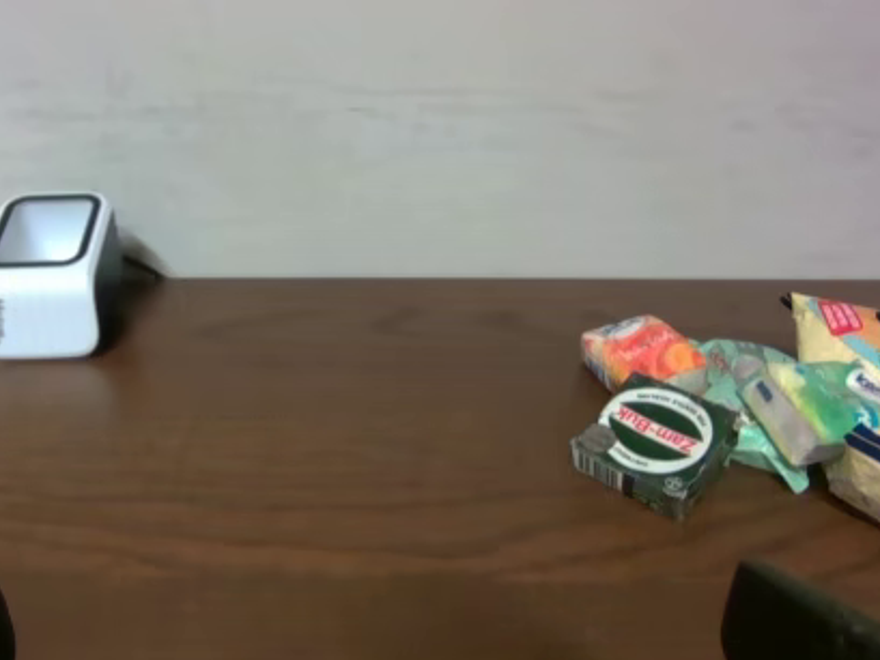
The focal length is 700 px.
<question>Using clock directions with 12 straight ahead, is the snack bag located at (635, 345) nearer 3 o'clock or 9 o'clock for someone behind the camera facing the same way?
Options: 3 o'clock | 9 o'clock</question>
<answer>3 o'clock</answer>
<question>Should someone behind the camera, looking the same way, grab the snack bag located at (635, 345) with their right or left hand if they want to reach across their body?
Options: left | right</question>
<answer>left</answer>
